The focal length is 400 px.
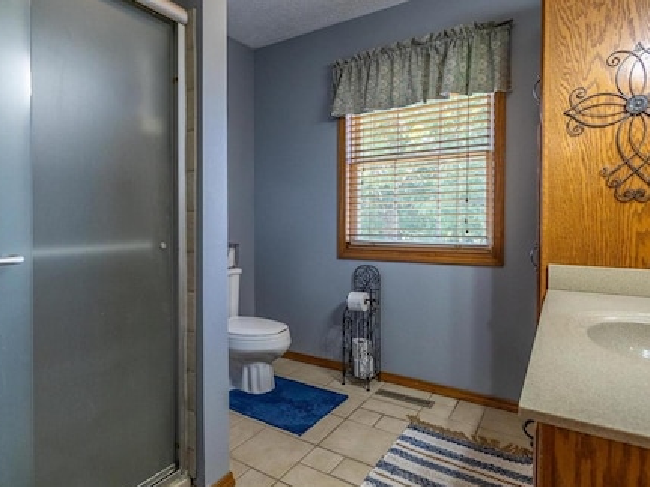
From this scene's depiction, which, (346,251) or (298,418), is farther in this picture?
(346,251)

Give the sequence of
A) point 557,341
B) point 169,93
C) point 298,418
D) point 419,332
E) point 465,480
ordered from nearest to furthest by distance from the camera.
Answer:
point 557,341 → point 169,93 → point 465,480 → point 298,418 → point 419,332

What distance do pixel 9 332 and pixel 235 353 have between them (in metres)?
1.44

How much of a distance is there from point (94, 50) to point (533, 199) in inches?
87.9

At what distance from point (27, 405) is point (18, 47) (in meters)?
1.01

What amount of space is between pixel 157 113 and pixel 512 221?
197cm

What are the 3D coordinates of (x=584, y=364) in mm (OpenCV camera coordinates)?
(498, 233, 833)

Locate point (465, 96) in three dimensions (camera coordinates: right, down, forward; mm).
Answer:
(838, -895, 2444)

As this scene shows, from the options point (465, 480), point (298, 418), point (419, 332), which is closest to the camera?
point (465, 480)

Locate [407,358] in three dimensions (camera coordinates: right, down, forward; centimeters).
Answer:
(52, 75, 270)

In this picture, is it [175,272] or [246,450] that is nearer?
[175,272]

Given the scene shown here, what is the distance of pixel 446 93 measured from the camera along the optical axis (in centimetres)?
239

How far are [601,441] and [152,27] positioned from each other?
5.52ft

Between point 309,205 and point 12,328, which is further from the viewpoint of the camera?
point 309,205

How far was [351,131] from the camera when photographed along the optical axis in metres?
2.83

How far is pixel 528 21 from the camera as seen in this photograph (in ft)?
7.37

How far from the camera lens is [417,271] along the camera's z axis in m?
2.64

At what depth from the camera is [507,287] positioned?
2.39m

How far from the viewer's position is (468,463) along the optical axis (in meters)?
1.90

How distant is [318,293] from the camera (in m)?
3.00

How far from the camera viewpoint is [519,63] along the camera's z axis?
228 centimetres

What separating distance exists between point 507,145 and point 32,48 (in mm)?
2295

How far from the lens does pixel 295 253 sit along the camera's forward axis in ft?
10.1
